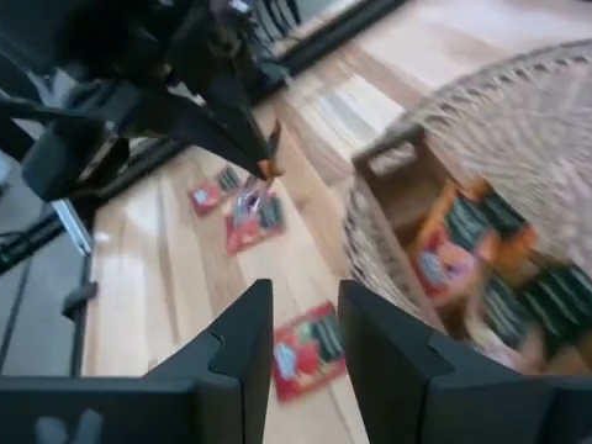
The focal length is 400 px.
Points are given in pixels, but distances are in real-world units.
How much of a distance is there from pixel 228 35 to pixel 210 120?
44 mm

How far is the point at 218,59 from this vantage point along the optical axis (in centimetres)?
20.3

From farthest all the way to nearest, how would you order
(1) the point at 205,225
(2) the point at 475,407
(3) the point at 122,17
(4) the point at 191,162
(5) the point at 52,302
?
(5) the point at 52,302 → (4) the point at 191,162 → (1) the point at 205,225 → (3) the point at 122,17 → (2) the point at 475,407

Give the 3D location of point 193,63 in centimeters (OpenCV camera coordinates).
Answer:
(-4.9, -7.5, 18.5)

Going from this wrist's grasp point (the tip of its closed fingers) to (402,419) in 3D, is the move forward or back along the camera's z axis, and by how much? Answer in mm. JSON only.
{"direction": "back", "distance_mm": 41}

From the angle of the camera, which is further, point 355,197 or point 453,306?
point 355,197

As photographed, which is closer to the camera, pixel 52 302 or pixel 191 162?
pixel 191 162

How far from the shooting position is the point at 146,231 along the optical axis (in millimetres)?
585

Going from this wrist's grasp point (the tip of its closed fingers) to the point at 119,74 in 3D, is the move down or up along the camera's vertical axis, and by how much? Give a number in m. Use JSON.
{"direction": "up", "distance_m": 0.091}

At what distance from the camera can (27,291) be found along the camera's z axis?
8.034ft

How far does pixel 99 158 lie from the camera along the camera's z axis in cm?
22.3

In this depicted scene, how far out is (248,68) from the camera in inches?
26.43

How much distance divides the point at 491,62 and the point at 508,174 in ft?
0.604

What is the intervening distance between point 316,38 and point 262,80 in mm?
125

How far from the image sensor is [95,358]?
46.0 centimetres

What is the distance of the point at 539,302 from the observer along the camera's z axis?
22.4 centimetres

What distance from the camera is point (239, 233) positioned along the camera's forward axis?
0.484 metres

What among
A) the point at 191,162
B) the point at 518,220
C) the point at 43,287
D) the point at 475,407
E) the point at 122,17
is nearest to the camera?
the point at 475,407

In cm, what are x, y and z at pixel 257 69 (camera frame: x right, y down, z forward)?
(-6.6, -25.5, 66.6)

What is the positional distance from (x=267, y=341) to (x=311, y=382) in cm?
26.7

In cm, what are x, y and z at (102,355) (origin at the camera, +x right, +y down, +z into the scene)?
(-23.1, 16.0, 45.8)

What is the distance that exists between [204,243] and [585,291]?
0.394 meters

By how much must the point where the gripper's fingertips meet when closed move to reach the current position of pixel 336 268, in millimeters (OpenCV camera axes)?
(35, 26, 283)

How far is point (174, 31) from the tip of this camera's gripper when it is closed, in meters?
0.151

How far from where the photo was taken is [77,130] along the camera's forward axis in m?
0.198

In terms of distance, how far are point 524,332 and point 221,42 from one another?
0.705ft

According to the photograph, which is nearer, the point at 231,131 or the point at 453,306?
the point at 231,131
